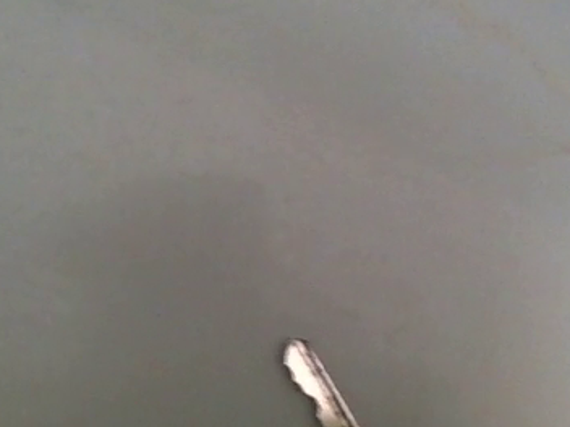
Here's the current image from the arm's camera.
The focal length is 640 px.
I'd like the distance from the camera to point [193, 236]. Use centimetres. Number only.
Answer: 9.2
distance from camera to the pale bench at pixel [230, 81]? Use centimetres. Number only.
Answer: 9.4
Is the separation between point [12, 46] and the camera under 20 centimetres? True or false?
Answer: true
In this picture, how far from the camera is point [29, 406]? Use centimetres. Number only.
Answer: 8.7
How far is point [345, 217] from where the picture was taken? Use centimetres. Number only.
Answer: 9.6
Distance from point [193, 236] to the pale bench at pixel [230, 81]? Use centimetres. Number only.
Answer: 2.3
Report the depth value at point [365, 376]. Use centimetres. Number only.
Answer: 9.6
